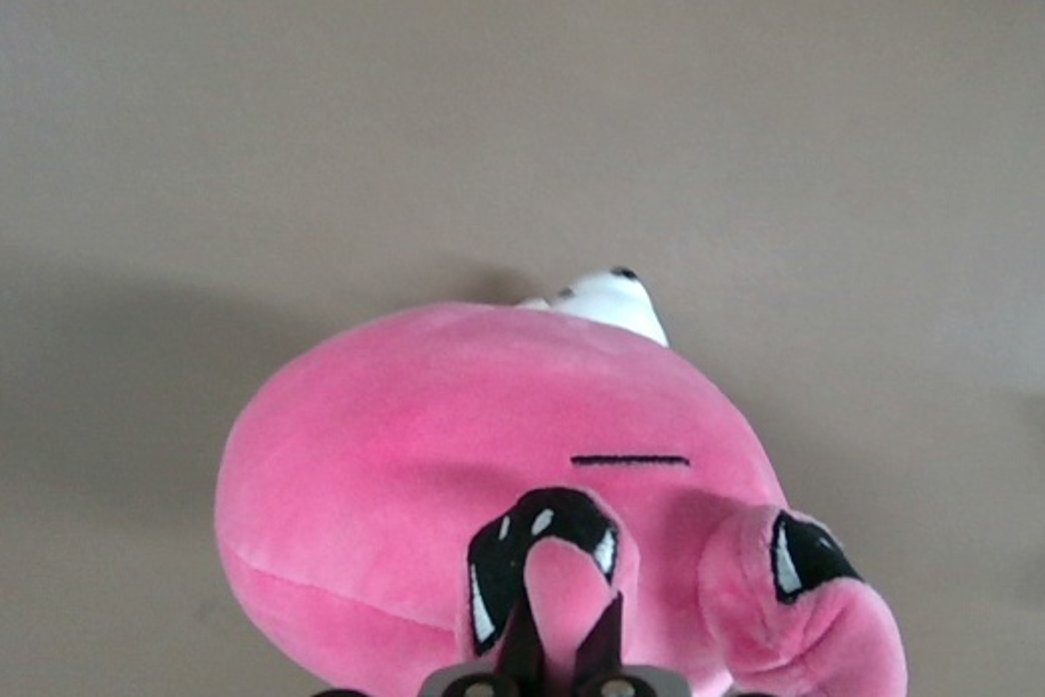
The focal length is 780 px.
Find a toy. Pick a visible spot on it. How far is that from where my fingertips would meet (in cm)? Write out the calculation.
Where the fingertips would meet: at (567, 662), depth ~ 16.4 cm
Toy: at (452, 460), depth ~ 19.4 cm
Ahead = object depth - fingertip depth = 19.4 - 16.4 = 3.0 cm
Right of the fingertips ~ -3.1 cm
Down from the fingertips ~ -4.0 cm
Distance = sqrt(ahead**2 + right**2 + down**2) = sqrt(3.0**2 + (-3.1)**2 + (-4.0)**2) = 5.9 cm
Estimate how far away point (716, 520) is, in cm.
20.2
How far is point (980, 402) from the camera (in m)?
0.778
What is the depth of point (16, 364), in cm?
48.4
